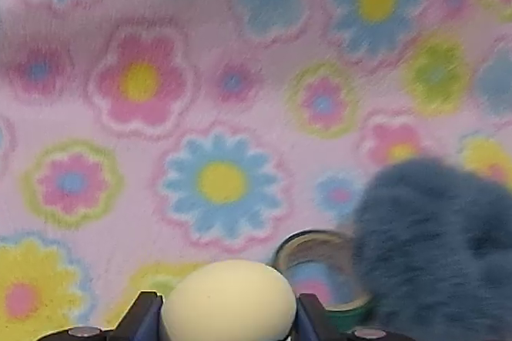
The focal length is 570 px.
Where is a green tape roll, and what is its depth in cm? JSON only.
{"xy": [316, 268], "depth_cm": 26.6}
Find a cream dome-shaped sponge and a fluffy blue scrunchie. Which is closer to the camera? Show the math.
Cream dome-shaped sponge: pixel (227, 305), depth ≈ 13.3 cm
Fluffy blue scrunchie: pixel (458, 264), depth ≈ 22.7 cm
Depths: 13.3 < 22.7
Closer to the camera: cream dome-shaped sponge
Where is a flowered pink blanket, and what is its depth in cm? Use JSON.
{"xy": [72, 18], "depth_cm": 30.2}
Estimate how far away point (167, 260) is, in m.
0.256
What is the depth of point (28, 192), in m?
0.265
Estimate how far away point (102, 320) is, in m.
0.225
